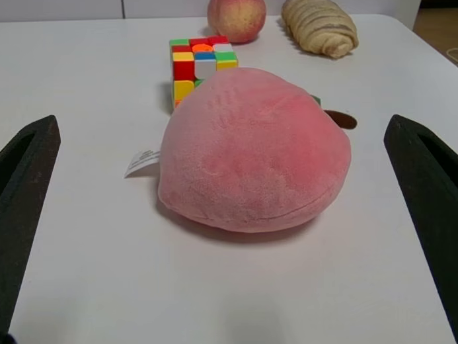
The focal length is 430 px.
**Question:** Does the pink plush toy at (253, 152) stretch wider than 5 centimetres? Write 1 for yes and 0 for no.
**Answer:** 1

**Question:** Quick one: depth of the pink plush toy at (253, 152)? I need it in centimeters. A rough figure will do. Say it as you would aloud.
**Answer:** twenty-three centimetres

